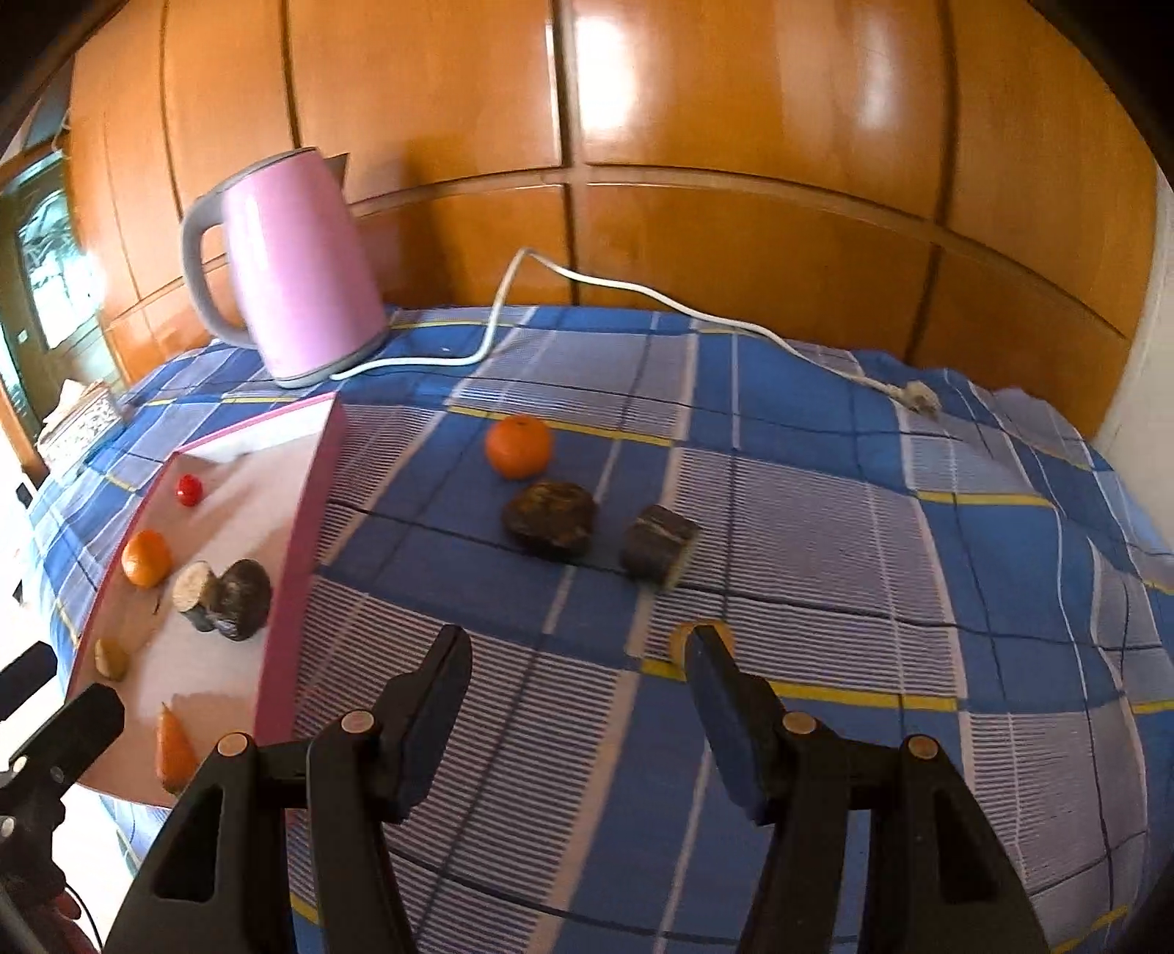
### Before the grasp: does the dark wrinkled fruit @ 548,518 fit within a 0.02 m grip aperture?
no

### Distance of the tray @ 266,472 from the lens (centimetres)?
Depth: 29.0 cm.

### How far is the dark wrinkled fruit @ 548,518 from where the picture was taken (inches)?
About 8.6 in from the camera.

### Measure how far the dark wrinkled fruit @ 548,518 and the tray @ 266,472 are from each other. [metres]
About 0.240 m apart.

